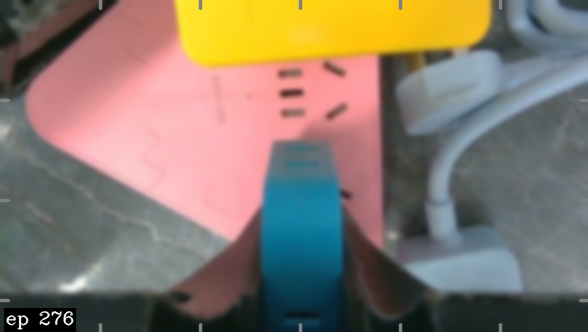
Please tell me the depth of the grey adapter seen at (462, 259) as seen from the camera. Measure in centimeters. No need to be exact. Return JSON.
{"value_cm": 15}

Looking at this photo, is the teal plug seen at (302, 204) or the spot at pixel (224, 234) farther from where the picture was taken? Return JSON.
{"value": "spot at pixel (224, 234)"}

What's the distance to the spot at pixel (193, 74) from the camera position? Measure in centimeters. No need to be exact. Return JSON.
{"value_cm": 14}

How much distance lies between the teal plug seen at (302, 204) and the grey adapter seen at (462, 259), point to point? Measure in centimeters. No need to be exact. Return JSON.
{"value_cm": 9}

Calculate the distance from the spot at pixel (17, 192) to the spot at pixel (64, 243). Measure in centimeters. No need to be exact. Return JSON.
{"value_cm": 3}

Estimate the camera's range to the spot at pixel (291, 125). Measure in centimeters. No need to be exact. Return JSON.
{"value_cm": 15}

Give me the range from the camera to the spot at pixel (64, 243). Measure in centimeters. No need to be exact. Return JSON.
{"value_cm": 22}

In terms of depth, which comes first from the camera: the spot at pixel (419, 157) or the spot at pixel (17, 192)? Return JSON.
{"value": "spot at pixel (419, 157)"}

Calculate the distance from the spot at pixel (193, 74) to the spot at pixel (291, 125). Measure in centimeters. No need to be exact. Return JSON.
{"value_cm": 3}

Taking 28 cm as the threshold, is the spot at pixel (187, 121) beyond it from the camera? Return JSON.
{"value": false}

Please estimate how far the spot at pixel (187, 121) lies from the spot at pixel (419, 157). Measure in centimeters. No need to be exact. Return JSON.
{"value_cm": 9}

